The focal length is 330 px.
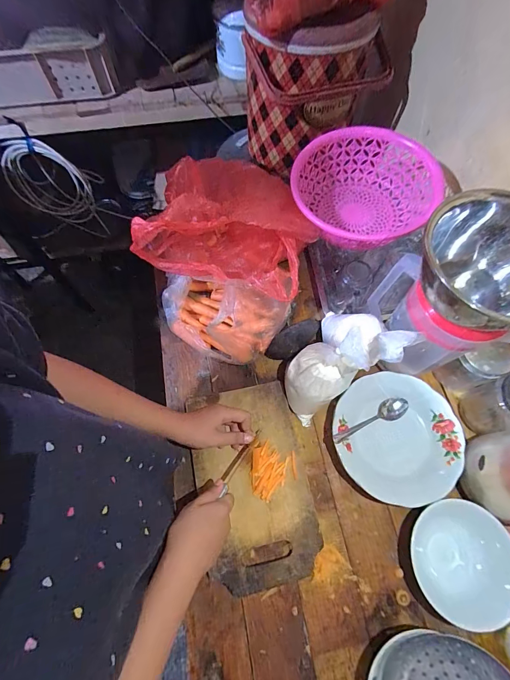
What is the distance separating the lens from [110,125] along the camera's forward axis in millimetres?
1015

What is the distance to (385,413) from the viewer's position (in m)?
0.56

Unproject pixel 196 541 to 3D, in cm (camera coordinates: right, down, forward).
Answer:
(-7.0, 24.1, 39.3)

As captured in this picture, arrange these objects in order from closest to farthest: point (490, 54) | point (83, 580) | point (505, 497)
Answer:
point (83, 580), point (505, 497), point (490, 54)

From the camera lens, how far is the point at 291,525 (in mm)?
513

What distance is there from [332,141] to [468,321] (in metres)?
0.45

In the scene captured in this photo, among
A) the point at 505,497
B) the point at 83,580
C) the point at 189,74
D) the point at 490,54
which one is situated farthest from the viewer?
the point at 189,74

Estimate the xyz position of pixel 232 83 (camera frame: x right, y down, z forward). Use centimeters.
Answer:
(-7.1, -83.0, 106.2)

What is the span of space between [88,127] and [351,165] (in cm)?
82.5

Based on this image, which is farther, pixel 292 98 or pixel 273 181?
pixel 292 98

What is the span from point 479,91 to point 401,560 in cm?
84.3

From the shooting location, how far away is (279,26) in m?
0.64

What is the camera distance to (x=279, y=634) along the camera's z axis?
0.47 metres

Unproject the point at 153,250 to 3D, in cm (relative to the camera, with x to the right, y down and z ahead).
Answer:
(-17.0, -15.0, 55.0)

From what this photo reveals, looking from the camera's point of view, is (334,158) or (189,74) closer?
(334,158)

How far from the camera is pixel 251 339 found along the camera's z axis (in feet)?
2.06

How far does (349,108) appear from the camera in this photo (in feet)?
2.48

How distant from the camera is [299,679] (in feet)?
1.49

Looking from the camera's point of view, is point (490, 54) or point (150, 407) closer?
point (150, 407)

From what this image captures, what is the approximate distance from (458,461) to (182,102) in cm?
115.5

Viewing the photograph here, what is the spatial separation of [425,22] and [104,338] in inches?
57.39

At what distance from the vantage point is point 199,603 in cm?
48.0

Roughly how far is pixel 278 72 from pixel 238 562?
89.6 centimetres
